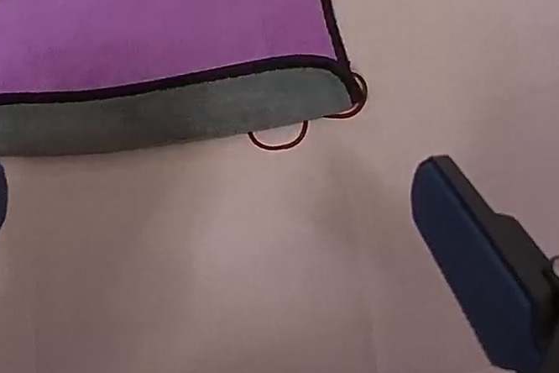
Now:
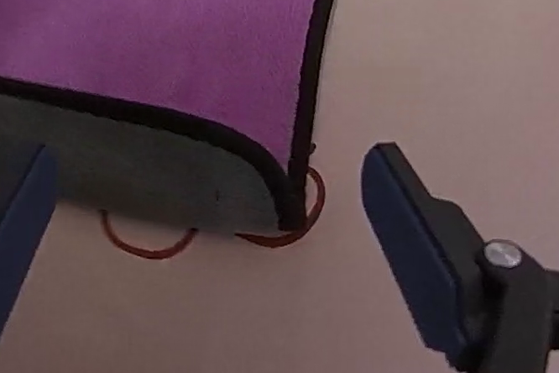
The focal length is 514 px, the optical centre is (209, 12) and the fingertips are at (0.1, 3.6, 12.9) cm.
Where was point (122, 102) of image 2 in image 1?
[244, 64]
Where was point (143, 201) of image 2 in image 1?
[276, 115]
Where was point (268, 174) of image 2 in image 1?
[338, 72]
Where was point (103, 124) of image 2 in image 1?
[240, 80]
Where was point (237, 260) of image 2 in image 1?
[337, 129]
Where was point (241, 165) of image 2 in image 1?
[323, 72]
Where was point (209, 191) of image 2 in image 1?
[311, 94]
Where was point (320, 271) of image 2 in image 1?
[384, 122]
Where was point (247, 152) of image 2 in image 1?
[323, 64]
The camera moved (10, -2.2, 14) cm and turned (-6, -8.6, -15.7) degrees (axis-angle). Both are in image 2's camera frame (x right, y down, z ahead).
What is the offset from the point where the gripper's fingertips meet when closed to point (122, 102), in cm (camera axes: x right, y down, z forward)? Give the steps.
Match in image 1: (244, 64)
Lens distortion: small
Corrected for the turn = (244, 64) rotated by (6, 8.6, 15.7) degrees = (313, 29)
Disparity in x = 313 - 122 = 191 px
Pixels from centre = 313 - 209 = 104 px
Depth = (focal length · move right - pixels from centre · move ahead) / disparity = (514 · 10 - 104 · 14) / 191 = (5140 - 1456) / 191 = 3684 / 191 = 19.3 cm
Right of the camera = (x - centre x) · depth / focal length = (122 - 209) · 19.3 / 514 = -3.3 cm
Down from the camera = (y - centre y) · depth / focal length = (102 - 12) · 19.3 / 514 = 3.4 cm
From the fingertips = (right, down, depth) - fingertips = (-3.3, 3.4, 19.3) - (0.1, 3.6, 12.9) = (-3.4, -0.2, 6.4) cm
Between the fingers? no
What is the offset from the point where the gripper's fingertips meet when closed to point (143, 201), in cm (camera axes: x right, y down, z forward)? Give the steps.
Match in image 1: (276, 115)
Lens distortion: small
Corrected for the turn = (276, 115) rotated by (6, 8.6, 15.7) degrees = (330, 87)
Disparity in x = 330 - 143 = 187 px
Pixels from centre = 330 - 209 = 121 px
Depth = (focal length · move right - pixels from centre · move ahead) / disparity = (514 · 10 - 121 · 14) / 187 = (5140 - 1694) / 187 = 3446 / 187 = 18.4 cm
Right of the camera ≈ -2.5 cm
Down from the camera ≈ 7.1 cm
From the fingertips = (right, down, depth) - fingertips = (-2.5, 7.1, 18.4) - (0.1, 3.6, 12.9) = (-2.6, 3.5, 5.5) cm
Between the fingers? no
